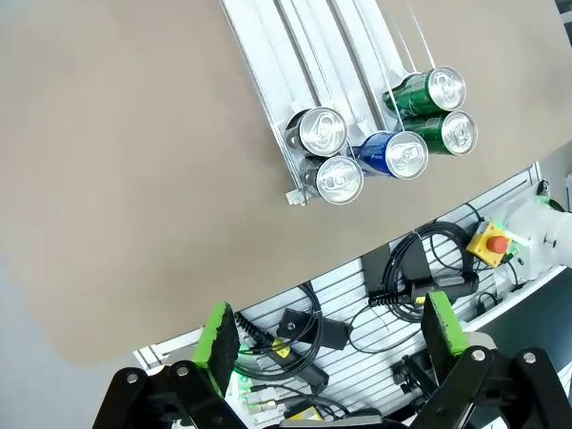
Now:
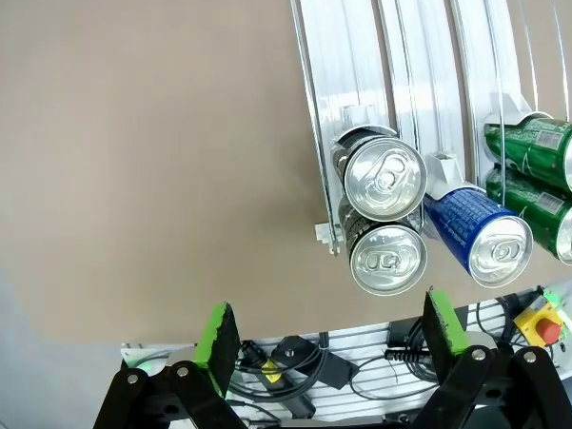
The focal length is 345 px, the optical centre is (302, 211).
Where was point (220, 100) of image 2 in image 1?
[202, 127]
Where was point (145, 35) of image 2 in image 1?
[133, 101]
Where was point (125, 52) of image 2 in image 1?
[122, 118]
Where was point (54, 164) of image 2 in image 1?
[87, 220]
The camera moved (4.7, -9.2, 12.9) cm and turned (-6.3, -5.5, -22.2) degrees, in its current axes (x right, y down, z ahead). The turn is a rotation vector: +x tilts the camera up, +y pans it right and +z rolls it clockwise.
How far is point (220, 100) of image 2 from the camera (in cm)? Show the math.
Match in image 1: (202, 127)
Lens distortion: too large to triangulate
Estimated depth ~ 31.0 cm
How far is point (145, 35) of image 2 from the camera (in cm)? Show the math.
Match in image 1: (133, 101)
Lens distortion: too large to triangulate
Estimated depth ~ 28.9 cm
